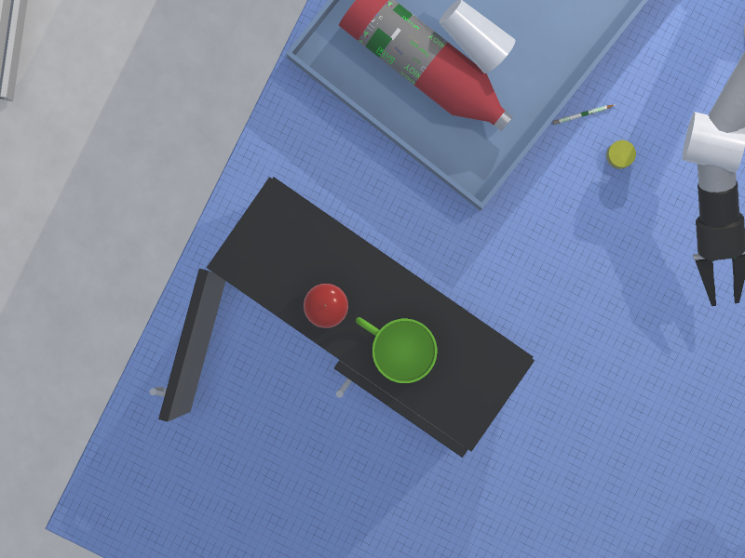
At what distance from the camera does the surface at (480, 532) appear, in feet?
Looks like 12.9 feet.
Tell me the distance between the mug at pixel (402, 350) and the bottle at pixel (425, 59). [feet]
My estimate is 1.9 feet.
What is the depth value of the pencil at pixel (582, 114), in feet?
Maybe 12.9 feet.
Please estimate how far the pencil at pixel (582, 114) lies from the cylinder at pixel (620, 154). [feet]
Looks like 0.3 feet.
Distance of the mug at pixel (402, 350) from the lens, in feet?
It's 11.5 feet away.
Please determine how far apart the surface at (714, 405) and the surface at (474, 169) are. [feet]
Close to 1.8 feet.
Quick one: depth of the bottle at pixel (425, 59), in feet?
I'd estimate 12.7 feet.
